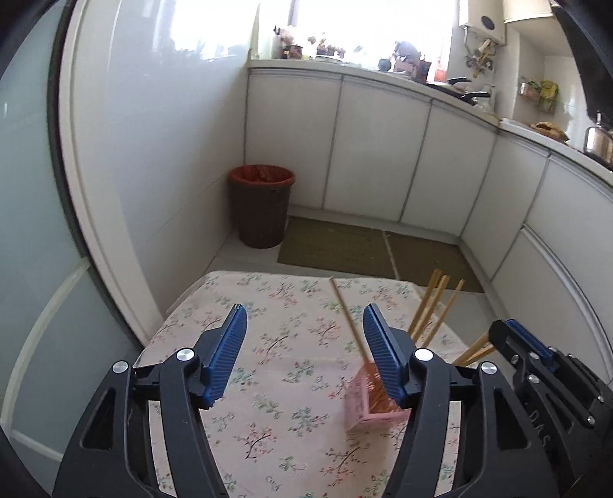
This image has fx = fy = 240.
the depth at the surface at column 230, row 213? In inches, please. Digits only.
40.0
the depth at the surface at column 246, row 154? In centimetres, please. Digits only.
102.0
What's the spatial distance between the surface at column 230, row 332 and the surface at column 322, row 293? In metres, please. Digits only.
0.370
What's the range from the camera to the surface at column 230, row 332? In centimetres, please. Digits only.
9.3
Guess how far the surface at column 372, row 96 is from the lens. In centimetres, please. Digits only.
80.6
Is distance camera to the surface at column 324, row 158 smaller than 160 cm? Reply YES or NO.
YES
